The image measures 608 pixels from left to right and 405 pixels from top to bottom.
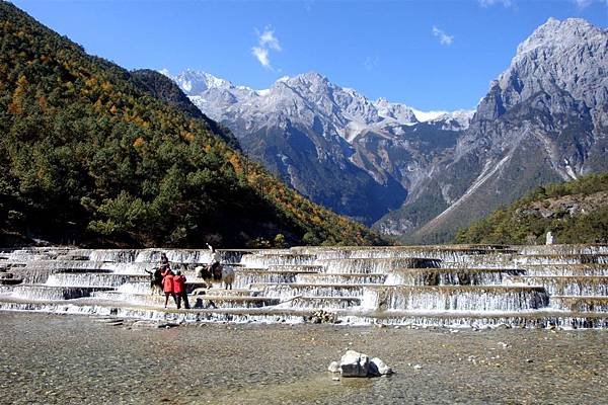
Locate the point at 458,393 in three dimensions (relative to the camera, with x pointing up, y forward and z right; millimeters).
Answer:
(-4448, 13242, 3599)

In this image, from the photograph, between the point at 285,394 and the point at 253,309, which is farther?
the point at 253,309

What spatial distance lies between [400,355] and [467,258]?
24248 millimetres

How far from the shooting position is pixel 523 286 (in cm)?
3080

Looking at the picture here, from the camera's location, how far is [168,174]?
3019 inches

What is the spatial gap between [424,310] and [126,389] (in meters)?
18.2

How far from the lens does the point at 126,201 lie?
65.9 meters

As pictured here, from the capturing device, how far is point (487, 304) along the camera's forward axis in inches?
1101

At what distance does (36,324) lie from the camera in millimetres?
24922

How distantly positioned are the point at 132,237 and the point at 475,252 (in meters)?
42.4

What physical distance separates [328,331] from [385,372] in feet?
28.0

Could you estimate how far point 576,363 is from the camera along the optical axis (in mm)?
16234

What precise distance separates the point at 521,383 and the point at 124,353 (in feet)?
38.4

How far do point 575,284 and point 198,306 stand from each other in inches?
773

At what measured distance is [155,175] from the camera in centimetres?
7912

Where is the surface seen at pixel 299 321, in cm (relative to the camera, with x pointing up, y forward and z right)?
(-551, 2630, -21)

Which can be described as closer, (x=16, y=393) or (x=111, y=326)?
(x=16, y=393)

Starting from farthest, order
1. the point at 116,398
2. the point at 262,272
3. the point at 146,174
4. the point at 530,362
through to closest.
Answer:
the point at 146,174
the point at 262,272
the point at 530,362
the point at 116,398

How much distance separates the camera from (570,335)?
21625 mm

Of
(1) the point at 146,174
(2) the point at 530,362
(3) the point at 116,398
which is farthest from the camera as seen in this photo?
(1) the point at 146,174

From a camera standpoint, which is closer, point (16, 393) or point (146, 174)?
point (16, 393)

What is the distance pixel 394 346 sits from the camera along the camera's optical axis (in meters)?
19.3

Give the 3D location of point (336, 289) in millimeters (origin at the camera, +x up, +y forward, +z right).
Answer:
(-4713, 30938, 1792)
